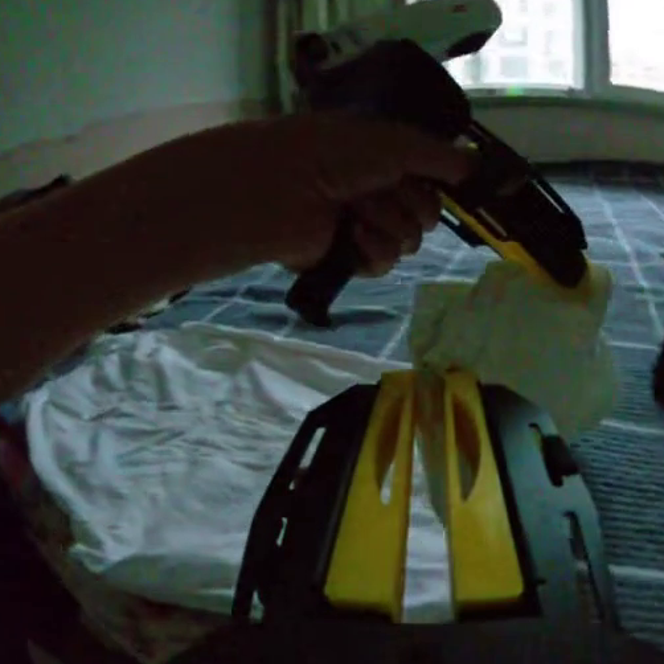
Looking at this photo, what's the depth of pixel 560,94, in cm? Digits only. 174.7
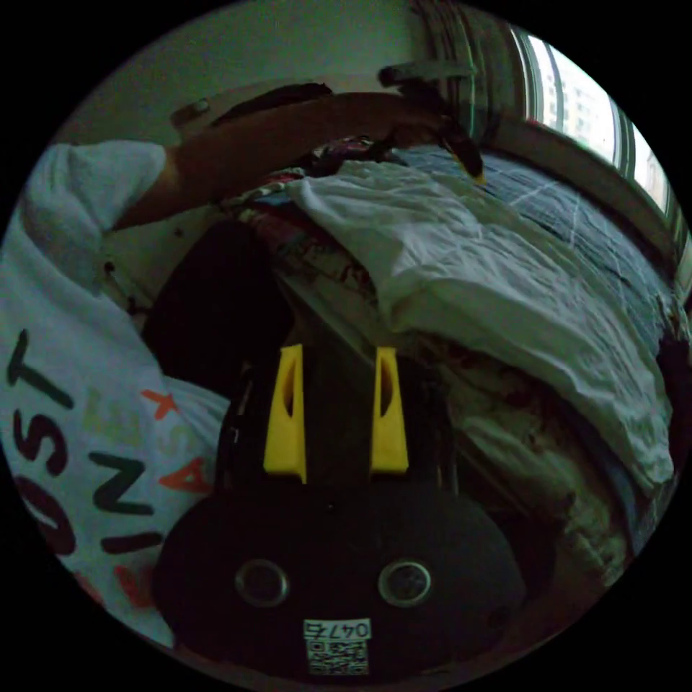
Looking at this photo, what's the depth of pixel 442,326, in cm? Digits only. 23.5
